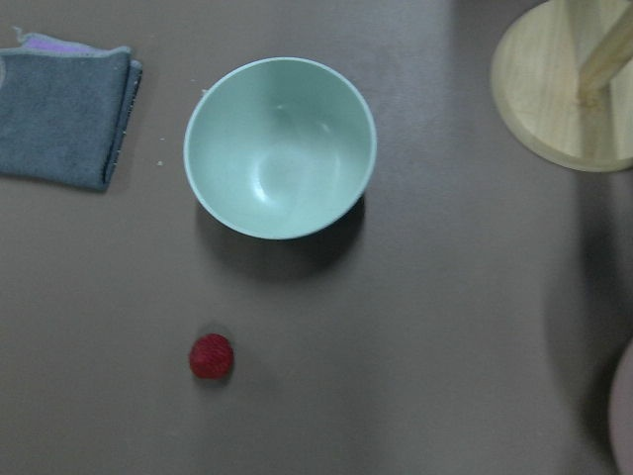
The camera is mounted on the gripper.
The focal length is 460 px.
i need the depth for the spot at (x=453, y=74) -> 14.8 inches.
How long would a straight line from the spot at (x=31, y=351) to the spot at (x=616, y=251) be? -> 17.8 inches.
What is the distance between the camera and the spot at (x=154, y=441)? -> 13.2 inches.
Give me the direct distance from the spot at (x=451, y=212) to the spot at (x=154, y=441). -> 11.0 inches.
